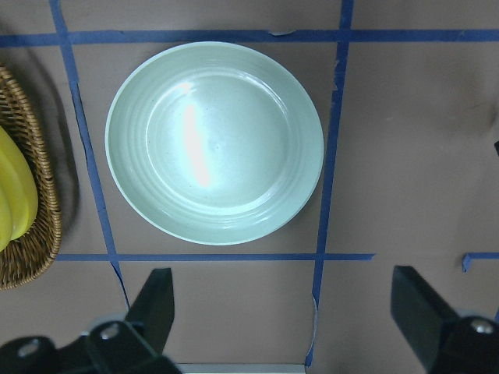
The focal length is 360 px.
<question>right shift needed to reach the glossy plate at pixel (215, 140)? (yes/no)</question>
<answer>no</answer>
<question>Quick one: in the hand's frame, is the glossy plate up or down from the tool line, and how far, in inches? Tell me briefly.</question>
<answer>Moving 1.7 inches up aligns it.</answer>
<question>What's the z-distance of the glossy plate from the camera, in inches? Tell me briefly.</question>
<answer>It's roughly 13.5 inches from the lens.</answer>
